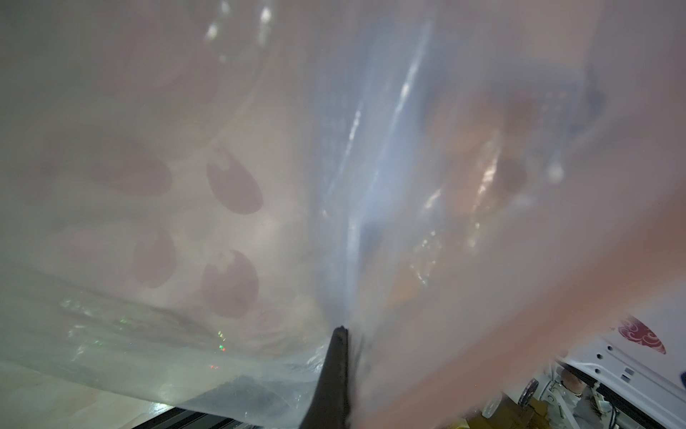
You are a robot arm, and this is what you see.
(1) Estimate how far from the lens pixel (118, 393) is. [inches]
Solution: 7.3 in
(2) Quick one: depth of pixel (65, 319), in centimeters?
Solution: 15.4 cm
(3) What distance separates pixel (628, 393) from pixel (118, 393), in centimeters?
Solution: 55.2 cm
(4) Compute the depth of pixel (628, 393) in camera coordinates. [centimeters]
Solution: 30.1 cm
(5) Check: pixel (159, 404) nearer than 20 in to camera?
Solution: yes
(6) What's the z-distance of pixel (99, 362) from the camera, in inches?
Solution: 6.8 in
